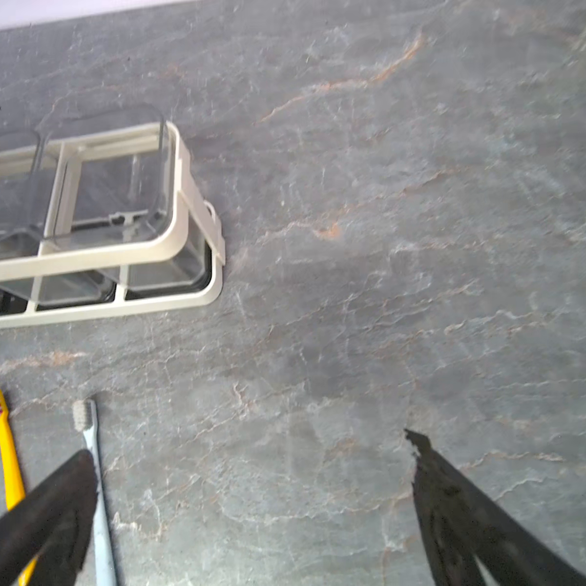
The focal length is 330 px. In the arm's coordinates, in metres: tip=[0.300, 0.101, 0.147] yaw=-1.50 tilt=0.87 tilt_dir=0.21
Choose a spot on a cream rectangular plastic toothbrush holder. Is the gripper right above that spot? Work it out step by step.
Cream rectangular plastic toothbrush holder: at (65, 255)
Where the gripper would land: (288, 450)
Error right in the image ≈ -0.112 m
Error up in the image ≈ 0.092 m
Image right, in the arm's axes = (cos(yaw), sin(yaw)) = (cos(-1.50), sin(-1.50)) = (0.071, -0.997)
Image up, in the arm's axes = (-sin(yaw), cos(yaw)) = (0.997, 0.071)
Move = error right × image right + error up × image up = -0.112 × (0.071, -0.997) + 0.092 × (0.997, 0.071) = (0.084, 0.118) m
Goal = tip + move = (0.300, 0.101) + (0.084, 0.118) = (0.384, 0.219) m
Distance to move = √(0.084² + 0.118²) = 0.145 m
Lined up (within 0.02 m)? 0.145 ≥ 0.02, so no
